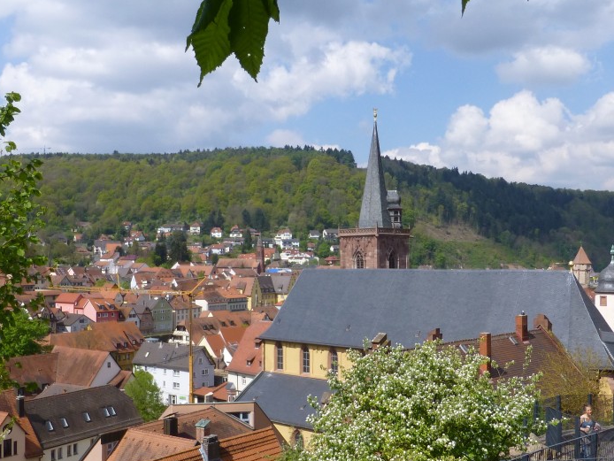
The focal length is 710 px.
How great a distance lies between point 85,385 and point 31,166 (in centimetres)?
4981

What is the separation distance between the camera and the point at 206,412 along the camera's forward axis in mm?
27791

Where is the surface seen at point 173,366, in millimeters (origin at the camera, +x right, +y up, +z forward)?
(-12647, -13010, 67474)

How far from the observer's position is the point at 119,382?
56.0 m

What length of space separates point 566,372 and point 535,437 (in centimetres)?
1437

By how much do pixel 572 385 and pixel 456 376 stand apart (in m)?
15.7

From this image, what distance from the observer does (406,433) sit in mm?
11526

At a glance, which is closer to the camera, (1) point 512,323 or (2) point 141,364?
(1) point 512,323

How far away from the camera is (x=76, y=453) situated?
38.9 metres

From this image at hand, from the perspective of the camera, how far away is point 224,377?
72.4 metres

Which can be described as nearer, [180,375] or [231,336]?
[180,375]

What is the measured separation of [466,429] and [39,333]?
705 cm

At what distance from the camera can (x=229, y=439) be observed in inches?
858

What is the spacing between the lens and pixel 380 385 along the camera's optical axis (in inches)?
494

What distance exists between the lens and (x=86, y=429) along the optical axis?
3935cm

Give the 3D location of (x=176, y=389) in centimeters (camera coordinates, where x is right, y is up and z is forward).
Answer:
(-1231, -1510, 6695)

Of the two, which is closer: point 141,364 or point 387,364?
point 387,364

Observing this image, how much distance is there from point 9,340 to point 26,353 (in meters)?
1.95

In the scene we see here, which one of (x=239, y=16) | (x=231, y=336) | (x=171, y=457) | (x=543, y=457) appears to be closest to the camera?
(x=239, y=16)

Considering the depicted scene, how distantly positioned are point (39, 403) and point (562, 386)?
27.4m

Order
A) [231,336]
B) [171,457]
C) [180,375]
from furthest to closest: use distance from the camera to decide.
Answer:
[231,336] → [180,375] → [171,457]

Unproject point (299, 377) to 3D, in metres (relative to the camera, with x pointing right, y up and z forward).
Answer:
(-0.43, -8.69, 41.62)

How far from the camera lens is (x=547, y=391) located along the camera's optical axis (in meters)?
26.3
